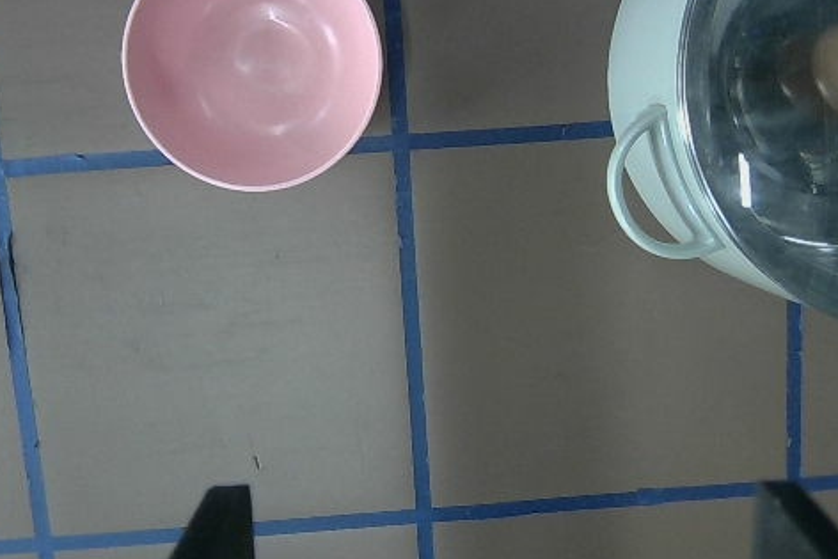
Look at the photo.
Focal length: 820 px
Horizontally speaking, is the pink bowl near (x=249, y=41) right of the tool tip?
no

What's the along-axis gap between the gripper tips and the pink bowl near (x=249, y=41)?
32.2 centimetres

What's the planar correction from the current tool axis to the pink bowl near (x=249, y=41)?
left: 11.8 centimetres and up: 12.0 centimetres

